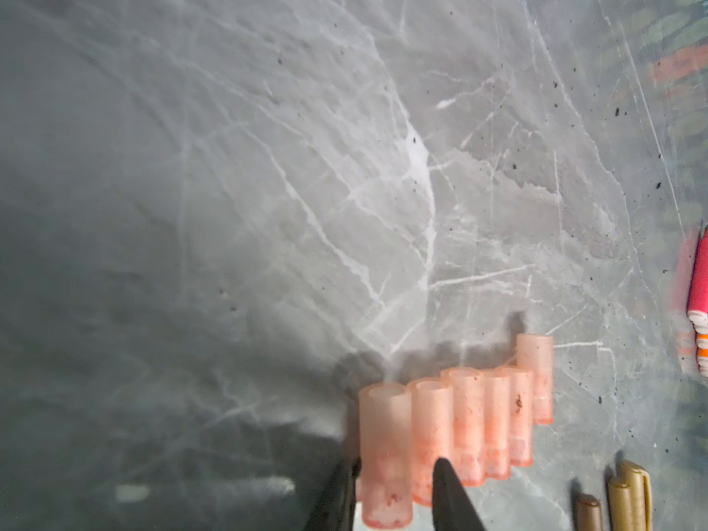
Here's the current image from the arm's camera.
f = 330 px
Under 4 in from my fingertips to the pen cap at [619, 490]?

no

Under 1.1 in from my fingertips to the pale pink cap at [386, 442]?

yes

